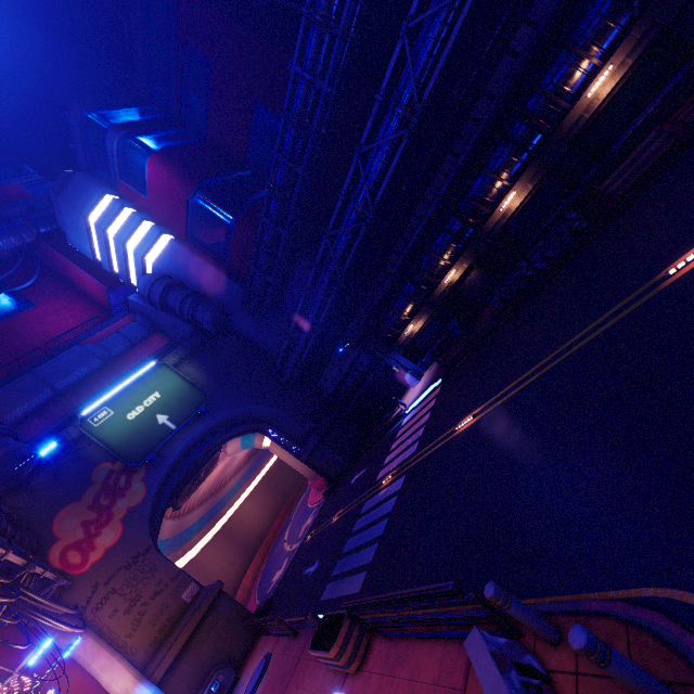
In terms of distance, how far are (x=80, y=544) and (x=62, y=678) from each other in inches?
259

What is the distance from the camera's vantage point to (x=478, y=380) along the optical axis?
1464 centimetres

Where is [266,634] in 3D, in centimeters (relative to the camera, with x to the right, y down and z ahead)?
(-448, 1597, 1925)

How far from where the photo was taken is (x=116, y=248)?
36500 mm

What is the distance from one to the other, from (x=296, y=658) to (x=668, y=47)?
26.3 m

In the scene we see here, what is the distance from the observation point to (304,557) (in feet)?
80.3

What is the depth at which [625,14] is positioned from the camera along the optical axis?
41.0ft

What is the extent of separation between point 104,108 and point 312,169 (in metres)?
26.3

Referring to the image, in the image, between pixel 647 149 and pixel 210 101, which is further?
pixel 210 101

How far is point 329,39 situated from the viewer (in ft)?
62.0

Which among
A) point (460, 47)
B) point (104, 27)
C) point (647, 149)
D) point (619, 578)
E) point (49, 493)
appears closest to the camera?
point (619, 578)

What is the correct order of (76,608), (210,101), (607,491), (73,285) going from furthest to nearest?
(73,285)
(210,101)
(76,608)
(607,491)

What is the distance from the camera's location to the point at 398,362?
26.5m

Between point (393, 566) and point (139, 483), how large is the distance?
2101 cm

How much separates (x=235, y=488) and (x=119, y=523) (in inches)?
1507

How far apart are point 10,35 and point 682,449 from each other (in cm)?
7435

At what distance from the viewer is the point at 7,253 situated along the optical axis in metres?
39.9

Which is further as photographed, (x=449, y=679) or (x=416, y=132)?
(x=416, y=132)

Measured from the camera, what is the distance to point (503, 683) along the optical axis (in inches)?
154

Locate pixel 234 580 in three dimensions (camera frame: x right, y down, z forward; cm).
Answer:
(-1343, 2797, 4153)

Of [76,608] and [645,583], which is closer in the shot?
[645,583]

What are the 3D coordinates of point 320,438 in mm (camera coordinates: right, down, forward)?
(-2340, 8070, 30562)

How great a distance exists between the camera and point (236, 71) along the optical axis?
3134 cm
